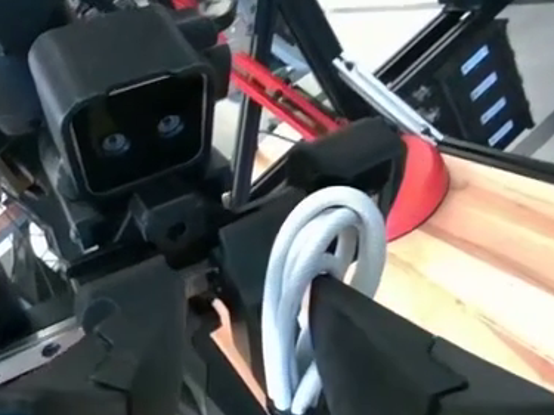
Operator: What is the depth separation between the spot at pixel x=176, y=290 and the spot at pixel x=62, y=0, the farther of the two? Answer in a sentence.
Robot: Relative to the spot at pixel x=176, y=290, the spot at pixel x=62, y=0 is further back by 83 mm.
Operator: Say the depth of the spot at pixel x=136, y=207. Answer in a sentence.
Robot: Along the camera's viewing axis, the spot at pixel x=136, y=207 is 159 mm out.
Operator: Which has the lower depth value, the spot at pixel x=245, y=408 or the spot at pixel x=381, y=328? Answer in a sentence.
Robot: From the camera's viewpoint, the closer of the spot at pixel x=245, y=408 and the spot at pixel x=381, y=328 is the spot at pixel x=381, y=328.
